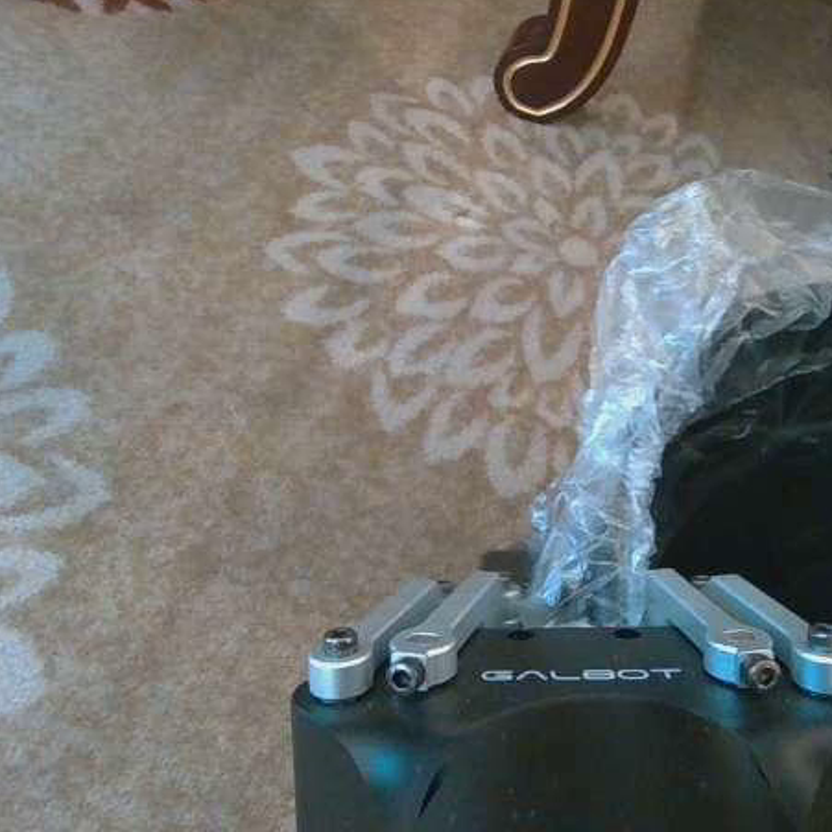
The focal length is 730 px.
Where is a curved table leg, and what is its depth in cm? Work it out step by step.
Pixel: (563, 52)
Endpoints: (548, 12), (620, 50)
Span in the image = √((620 − 548)² + (50 − 12)²) = 81 px
True span ≈ 6.5 cm
Distance = focal length × true span ÷ span in the image = 730 × 6.5 ÷ 81 = 58.6 cm
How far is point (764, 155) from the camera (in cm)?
71.0
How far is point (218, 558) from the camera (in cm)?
39.0
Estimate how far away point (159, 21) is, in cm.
60.1
